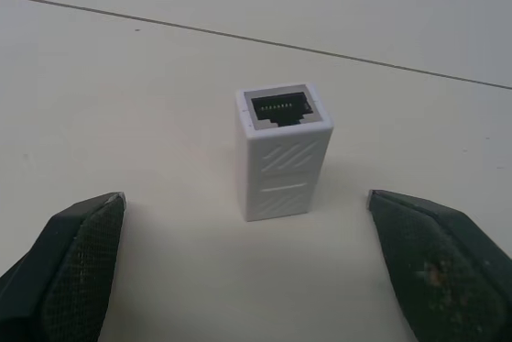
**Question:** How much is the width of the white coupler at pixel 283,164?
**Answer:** 1.9 cm

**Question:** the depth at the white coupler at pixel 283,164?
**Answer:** 8.6 cm

